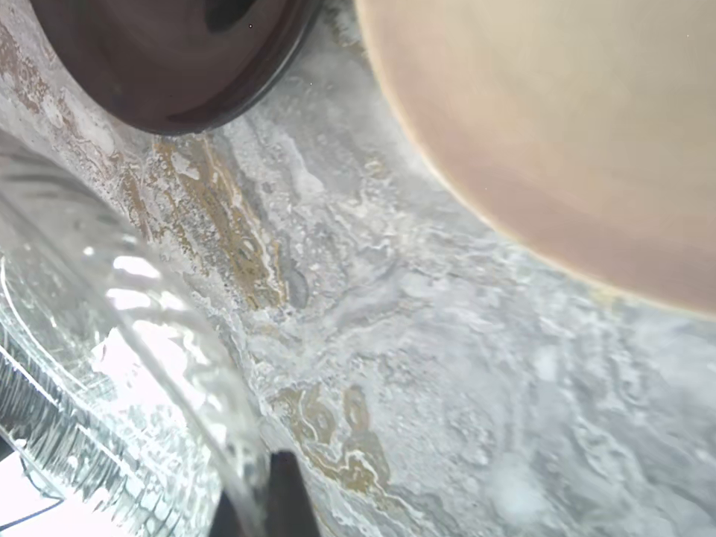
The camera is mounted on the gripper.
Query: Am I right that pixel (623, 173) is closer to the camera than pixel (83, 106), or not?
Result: yes
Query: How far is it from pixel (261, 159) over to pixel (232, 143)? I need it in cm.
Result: 1.4 cm
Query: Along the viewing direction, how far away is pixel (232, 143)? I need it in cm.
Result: 17.8 cm
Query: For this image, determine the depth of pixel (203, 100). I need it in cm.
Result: 15.5 cm
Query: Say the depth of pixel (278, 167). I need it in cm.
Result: 17.3 cm
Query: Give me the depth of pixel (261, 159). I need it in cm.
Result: 17.5 cm
